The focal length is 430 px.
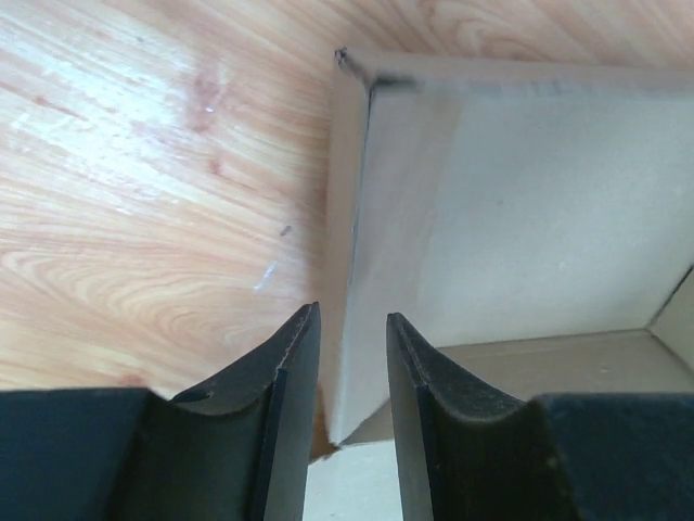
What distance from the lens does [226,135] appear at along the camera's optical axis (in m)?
0.20

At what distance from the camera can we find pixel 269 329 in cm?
25.6

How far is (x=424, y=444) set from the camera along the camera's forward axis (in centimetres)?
6.7

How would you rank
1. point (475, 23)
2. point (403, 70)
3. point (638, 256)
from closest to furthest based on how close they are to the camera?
point (403, 70) → point (475, 23) → point (638, 256)

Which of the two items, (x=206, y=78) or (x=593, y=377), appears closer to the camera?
(x=206, y=78)

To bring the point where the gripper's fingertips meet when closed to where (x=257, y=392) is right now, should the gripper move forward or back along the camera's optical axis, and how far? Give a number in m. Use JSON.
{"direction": "back", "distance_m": 0.073}

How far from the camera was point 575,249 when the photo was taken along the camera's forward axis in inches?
10.38

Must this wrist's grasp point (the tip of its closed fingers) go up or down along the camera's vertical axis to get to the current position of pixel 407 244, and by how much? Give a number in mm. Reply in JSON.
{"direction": "up", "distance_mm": 29}

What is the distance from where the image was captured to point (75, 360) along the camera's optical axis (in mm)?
238

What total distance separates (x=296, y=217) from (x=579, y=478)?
0.688 feet

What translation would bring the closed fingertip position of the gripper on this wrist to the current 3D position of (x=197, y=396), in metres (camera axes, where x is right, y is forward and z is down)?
(-0.026, -0.076, 0.005)

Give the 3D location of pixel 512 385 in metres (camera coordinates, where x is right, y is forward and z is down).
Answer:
(0.102, 0.271, 0.078)

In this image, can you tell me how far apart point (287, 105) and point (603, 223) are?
19.9cm

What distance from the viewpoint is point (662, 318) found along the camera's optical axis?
0.31 m

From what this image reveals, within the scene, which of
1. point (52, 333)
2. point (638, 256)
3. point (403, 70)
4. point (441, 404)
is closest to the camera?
point (441, 404)

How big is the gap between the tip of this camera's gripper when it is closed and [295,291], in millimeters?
105

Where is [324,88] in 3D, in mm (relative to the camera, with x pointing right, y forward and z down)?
(-14, 205, -85)

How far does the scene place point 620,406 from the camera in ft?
0.11

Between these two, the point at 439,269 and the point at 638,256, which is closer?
the point at 439,269

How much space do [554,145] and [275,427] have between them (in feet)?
0.69

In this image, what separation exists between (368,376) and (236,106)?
14.9 cm

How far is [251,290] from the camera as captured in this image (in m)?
0.24

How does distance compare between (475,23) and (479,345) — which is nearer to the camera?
(475,23)

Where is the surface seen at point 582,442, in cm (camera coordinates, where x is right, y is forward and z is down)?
(1.7, 3.2, 1.3)

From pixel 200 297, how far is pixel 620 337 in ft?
0.98

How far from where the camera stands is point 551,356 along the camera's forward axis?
0.29 meters

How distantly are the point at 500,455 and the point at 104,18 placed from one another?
217mm
